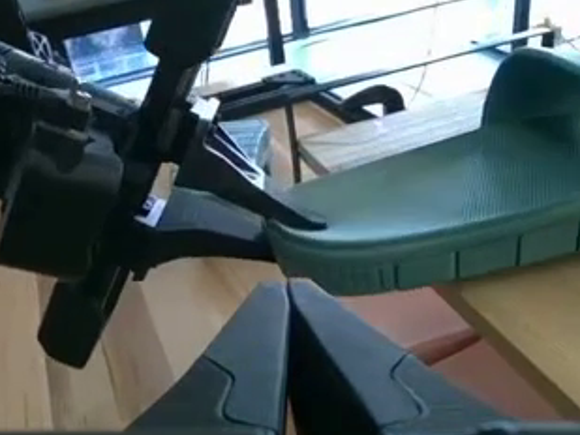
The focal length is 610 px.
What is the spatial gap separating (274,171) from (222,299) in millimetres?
220

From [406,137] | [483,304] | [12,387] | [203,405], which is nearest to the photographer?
[203,405]

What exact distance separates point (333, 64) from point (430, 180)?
3.177 metres

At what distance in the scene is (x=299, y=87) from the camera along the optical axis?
88.4 centimetres

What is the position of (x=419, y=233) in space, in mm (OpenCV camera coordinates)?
(51, 6, 246)

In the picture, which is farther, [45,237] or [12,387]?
[12,387]

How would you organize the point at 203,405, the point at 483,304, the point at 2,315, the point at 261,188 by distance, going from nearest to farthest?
1. the point at 203,405
2. the point at 483,304
3. the point at 261,188
4. the point at 2,315

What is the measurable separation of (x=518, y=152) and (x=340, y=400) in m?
0.259

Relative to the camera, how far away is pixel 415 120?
0.403 m

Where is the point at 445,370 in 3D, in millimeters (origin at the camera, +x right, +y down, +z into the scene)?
(93, 93, 381)

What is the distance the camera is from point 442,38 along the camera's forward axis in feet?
11.541

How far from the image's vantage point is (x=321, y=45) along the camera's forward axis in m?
3.624

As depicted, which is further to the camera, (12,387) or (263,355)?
(12,387)

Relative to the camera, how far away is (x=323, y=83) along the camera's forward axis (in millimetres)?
891

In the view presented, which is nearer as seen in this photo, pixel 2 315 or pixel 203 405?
pixel 203 405

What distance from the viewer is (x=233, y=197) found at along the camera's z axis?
0.274 m

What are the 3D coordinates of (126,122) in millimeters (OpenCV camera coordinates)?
(-73, -42, 264)

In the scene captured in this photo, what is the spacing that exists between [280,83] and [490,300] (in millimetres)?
700

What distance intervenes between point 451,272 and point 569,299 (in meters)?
0.045

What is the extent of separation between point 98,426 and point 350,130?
0.852ft

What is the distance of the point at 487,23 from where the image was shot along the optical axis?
3.641 meters

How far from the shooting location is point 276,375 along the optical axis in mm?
70

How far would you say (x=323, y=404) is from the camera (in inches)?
3.04
